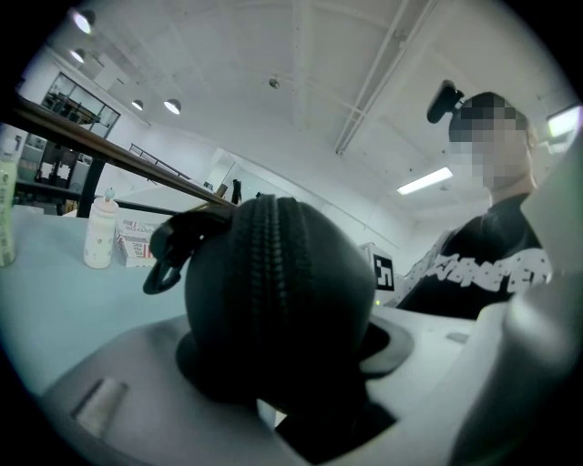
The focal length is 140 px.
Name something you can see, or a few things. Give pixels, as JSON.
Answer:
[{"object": "case", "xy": [274, 301]}]

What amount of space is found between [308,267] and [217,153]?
499.0 cm

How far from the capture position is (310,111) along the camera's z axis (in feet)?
8.424

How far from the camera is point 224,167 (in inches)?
187.09

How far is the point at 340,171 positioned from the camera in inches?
132.03

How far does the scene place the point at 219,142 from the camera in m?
3.293

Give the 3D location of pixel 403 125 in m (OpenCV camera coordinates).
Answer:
(1.871, -1.881, 1.648)

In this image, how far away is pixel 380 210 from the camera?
3.401m

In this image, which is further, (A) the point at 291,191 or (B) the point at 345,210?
(A) the point at 291,191

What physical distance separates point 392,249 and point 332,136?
3507 millimetres

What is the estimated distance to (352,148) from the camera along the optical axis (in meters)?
2.884

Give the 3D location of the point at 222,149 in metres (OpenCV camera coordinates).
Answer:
(-2.291, -2.586, 3.596)

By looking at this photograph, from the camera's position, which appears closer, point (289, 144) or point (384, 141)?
point (384, 141)

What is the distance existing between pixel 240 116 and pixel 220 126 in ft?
2.141

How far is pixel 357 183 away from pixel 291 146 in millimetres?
2006

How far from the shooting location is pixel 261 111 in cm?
315.3

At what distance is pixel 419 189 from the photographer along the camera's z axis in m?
2.510

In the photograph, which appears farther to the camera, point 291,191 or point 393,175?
point 291,191
